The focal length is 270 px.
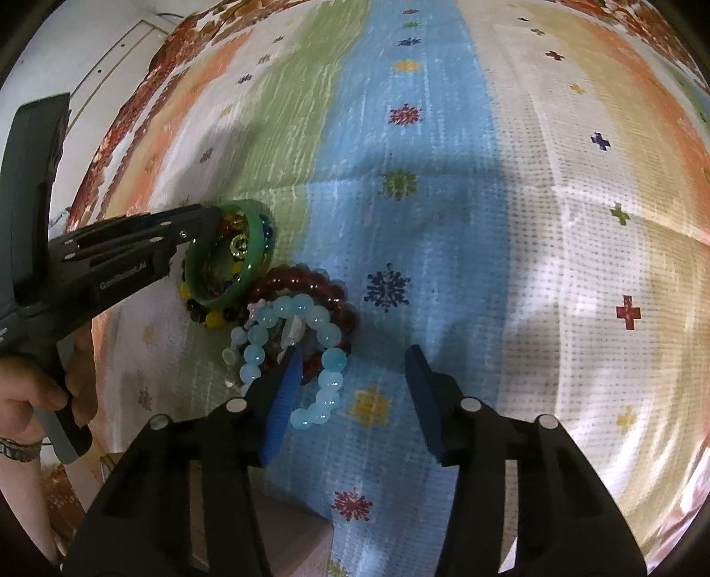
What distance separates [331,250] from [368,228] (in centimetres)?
2.3

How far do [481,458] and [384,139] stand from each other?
0.558ft

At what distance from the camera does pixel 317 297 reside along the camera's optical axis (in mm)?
142

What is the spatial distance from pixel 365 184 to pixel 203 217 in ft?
0.339

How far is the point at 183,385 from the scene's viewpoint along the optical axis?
16.4cm

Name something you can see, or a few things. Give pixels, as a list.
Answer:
- pale wall [111, 58]

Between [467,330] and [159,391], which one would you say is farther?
[159,391]

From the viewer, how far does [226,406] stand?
7.3cm

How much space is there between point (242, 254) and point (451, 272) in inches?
4.91

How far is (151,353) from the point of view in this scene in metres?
0.179

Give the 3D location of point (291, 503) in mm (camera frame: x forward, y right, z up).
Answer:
(121, -37, -128)

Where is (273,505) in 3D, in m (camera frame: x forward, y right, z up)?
(0.123, -0.051, -0.135)

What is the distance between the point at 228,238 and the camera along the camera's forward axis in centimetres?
17.7

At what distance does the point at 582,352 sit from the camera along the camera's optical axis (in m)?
0.096

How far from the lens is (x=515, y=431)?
2.57 inches

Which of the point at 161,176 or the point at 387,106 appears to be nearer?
the point at 387,106

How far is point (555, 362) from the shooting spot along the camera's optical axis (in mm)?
99

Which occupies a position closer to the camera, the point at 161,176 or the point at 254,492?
the point at 254,492
